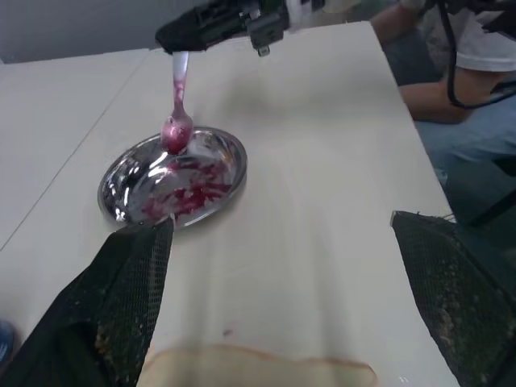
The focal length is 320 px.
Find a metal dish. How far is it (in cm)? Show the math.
Location: (149, 185)
Edge pixels: (105, 213), (242, 145)
Size in pixels = sqrt((242 - 105)^2 + (213 - 145)^2) = 153 px
True size: about 13.4 cm
Distance = focal length * true size / size in pixels = 320 * 13.4 / 153 = 28.0 cm
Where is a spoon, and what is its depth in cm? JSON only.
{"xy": [178, 128], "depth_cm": 31.1}
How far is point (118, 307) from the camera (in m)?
0.063
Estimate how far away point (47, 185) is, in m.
0.346
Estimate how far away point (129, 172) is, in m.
0.311
